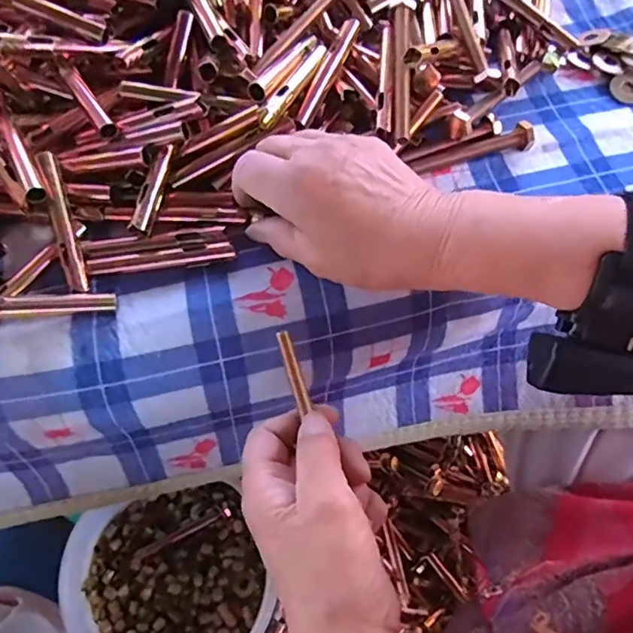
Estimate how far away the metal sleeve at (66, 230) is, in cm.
31.0
